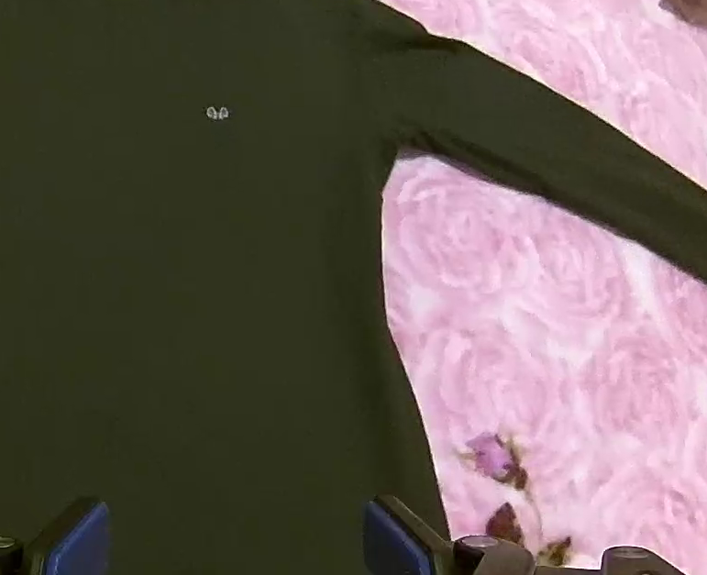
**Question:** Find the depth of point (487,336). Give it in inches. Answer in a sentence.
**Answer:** The distance from the camera to point (487,336) is 19.8in.

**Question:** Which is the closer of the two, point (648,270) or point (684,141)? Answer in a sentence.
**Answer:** The nearer to the camera, of point (648,270) and point (684,141), is point (648,270).

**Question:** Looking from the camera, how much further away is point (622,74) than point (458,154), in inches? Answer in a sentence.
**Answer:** From the camera, point (622,74) is more distant than point (458,154) by 4.5in.

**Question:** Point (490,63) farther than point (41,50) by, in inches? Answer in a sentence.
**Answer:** The difference in camera distance, point (490,63) minus point (41,50), is 4.0in.

